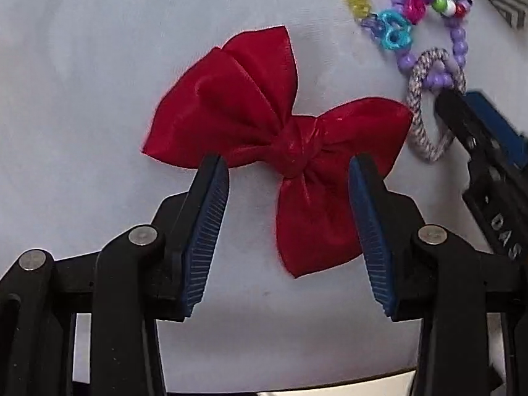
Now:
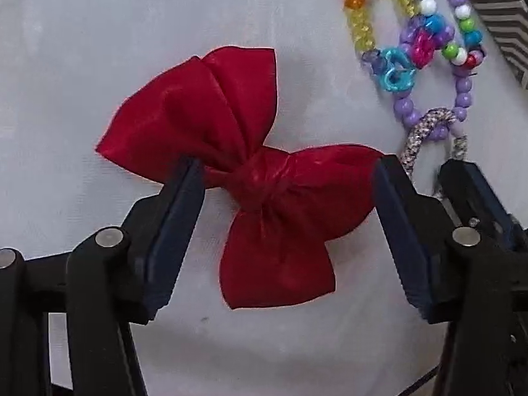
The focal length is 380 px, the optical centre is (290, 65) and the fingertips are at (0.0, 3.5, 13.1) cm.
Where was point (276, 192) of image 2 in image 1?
[312, 154]
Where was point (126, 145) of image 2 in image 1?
[171, 141]
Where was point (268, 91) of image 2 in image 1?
[287, 65]
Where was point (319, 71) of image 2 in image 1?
[326, 41]
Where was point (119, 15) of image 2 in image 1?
[138, 25]
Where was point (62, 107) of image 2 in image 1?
[104, 120]
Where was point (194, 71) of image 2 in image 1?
[219, 60]
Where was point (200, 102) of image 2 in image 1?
[230, 86]
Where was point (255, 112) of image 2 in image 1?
[280, 86]
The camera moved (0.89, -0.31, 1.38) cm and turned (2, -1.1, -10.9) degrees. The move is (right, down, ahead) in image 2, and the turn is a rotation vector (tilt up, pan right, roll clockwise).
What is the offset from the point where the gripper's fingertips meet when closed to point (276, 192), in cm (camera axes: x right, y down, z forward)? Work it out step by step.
Match in image 1: (312, 154)
Lens distortion: small
With the camera's turn undone = (312, 154) rotated by (-2, 1.1, 10.9) degrees = (301, 171)
Parallax in x = 301 - 276 = 25 px
Pixels from centre = 301 - 290 = 11 px
Depth = (focal length · move right - pixels from centre · move ahead) / parallax = (380 · 0.89 - 11 · 1.38) / 25 = (338.2 - 15.18) / 25 = 323.02 / 25 = 12.9 cm
Right of the camera ≈ -0.5 cm
Down from the camera ≈ 4.5 cm
From the fingertips = (right, down, depth) - fingertips = (-0.5, 4.5, 12.9) - (0.0, 3.5, 13.1) = (-0.5, 1.0, -0.2) cm
Is that point where the fingertips would close? yes
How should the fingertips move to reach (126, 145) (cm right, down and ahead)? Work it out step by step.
Match in image 1: (171, 141)
Lens distortion: too large to triangulate
Depth by eye ≈ 11.2 cm
Right of the camera ≈ -5.2 cm
Down from the camera ≈ 2.6 cm
From the fingertips = (right, down, depth) - fingertips = (-5.2, 2.6, 11.2) - (0.0, 3.5, 13.1) = (-5.2, -0.9, -1.9) cm
Is that point where the fingertips would close? no
